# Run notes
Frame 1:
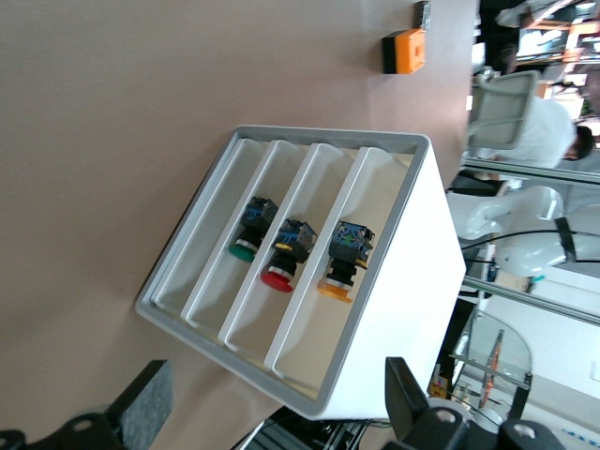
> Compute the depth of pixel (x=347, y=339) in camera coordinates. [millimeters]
309
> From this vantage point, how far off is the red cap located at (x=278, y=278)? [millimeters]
400
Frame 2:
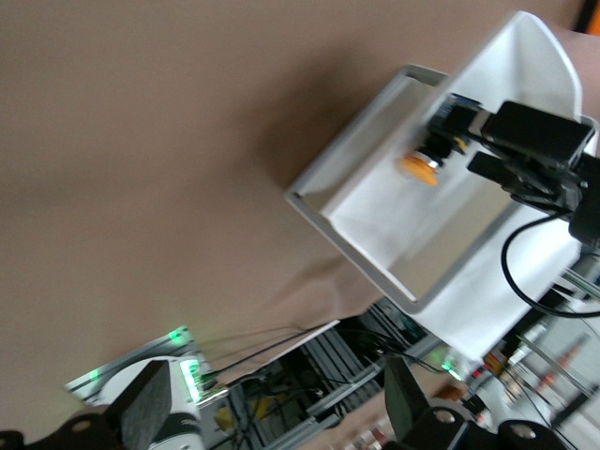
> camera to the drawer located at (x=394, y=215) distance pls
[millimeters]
434
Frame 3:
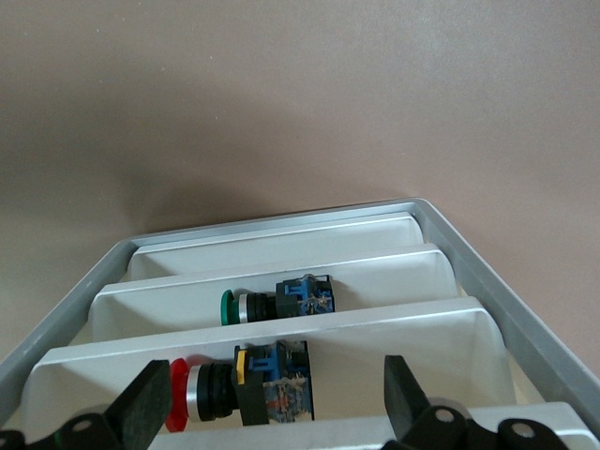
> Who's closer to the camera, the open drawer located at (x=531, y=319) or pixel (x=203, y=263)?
open drawer located at (x=531, y=319)
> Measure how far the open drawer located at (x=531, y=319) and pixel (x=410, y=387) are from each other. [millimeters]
91
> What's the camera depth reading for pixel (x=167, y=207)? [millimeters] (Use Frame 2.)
491
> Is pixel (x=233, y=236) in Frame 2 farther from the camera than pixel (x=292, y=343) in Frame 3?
yep
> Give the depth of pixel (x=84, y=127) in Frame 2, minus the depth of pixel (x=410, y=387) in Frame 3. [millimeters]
263
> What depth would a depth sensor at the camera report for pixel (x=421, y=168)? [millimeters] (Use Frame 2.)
377
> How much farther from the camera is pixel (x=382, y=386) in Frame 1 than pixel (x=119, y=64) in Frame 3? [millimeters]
108
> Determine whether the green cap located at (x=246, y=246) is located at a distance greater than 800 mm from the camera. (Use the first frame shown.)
nope
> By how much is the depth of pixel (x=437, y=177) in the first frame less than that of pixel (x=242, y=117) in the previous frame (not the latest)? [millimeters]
81
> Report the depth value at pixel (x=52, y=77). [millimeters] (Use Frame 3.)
288
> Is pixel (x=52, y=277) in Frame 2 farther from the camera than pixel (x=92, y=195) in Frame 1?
yep
